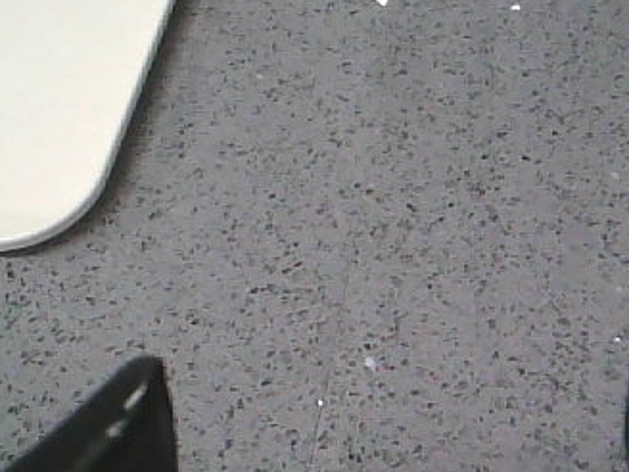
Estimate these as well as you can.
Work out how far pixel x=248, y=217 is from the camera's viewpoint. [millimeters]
345 millimeters
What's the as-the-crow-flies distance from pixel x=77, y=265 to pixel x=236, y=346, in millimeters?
66 millimeters
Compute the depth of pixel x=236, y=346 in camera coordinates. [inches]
12.6 inches
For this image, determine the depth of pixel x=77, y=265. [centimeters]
34.0 centimeters
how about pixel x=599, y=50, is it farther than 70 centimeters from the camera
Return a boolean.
false
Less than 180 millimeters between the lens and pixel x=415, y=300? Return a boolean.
false
